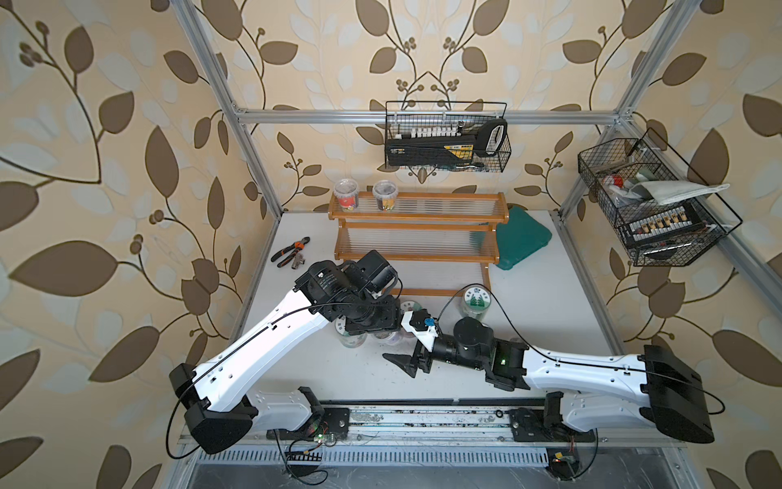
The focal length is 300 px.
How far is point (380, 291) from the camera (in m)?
0.53
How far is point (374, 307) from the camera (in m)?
0.56
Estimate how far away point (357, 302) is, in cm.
47.4
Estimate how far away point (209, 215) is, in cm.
83.7
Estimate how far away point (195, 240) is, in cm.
79.5
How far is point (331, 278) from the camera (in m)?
0.45
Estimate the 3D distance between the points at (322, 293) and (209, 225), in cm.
61.2
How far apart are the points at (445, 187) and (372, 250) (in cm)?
71.4
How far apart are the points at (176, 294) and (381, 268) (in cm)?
54.6
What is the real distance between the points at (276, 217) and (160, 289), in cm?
62.4
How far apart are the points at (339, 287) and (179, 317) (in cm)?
55.8
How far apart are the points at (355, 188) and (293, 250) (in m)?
0.44
